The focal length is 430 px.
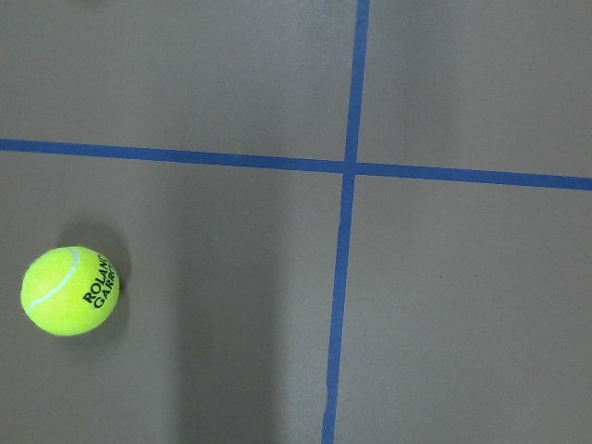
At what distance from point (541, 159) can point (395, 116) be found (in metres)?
0.12

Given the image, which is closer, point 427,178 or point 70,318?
point 70,318

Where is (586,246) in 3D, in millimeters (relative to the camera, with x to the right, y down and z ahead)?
(235, 21, 344)

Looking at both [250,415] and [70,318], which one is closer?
[70,318]

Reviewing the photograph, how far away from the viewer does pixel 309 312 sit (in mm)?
359

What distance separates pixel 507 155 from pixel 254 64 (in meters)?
0.22

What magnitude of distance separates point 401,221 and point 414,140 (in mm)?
68

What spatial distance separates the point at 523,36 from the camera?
343 millimetres

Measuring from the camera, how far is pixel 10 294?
1.229ft

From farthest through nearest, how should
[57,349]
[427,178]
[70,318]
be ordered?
[57,349] → [427,178] → [70,318]

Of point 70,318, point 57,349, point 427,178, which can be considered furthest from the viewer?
point 57,349

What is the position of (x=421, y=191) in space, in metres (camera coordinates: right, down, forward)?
(0.103, -0.024, 0.351)

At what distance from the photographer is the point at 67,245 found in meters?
0.37

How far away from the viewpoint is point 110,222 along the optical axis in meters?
0.37

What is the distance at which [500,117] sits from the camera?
1.133 feet

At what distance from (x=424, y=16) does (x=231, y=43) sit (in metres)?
0.16

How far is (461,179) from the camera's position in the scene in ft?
1.14

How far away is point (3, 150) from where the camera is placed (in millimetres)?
372

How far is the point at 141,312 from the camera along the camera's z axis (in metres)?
0.37

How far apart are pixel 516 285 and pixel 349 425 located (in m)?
0.18

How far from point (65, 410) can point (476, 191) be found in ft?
1.31

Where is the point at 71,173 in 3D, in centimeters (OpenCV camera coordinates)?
(-19.4, -4.1, 36.9)
